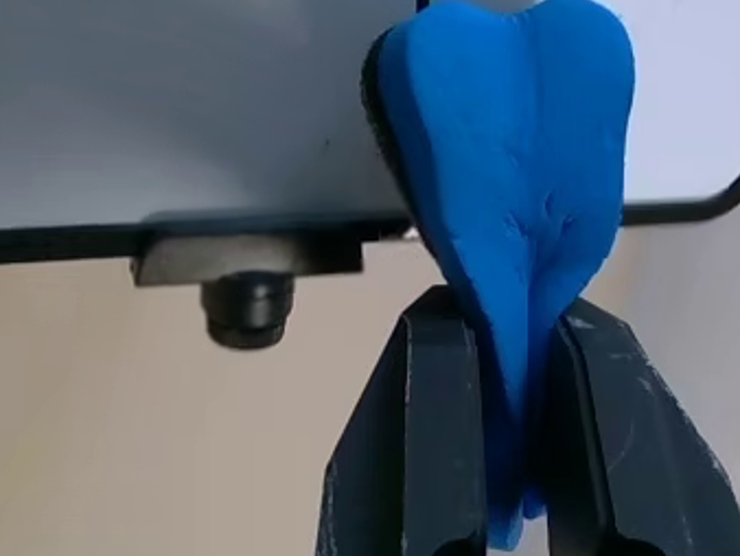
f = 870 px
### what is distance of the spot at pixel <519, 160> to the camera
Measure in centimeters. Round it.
11 centimeters

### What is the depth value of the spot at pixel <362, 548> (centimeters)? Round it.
8 centimeters

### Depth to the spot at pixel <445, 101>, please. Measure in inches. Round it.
4 inches

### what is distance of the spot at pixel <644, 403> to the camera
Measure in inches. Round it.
4 inches

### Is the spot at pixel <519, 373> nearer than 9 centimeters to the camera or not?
no

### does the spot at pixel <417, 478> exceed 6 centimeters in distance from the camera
yes

